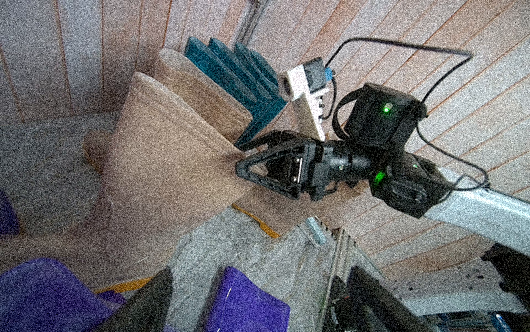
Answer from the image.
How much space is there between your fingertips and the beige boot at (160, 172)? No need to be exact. 153 mm
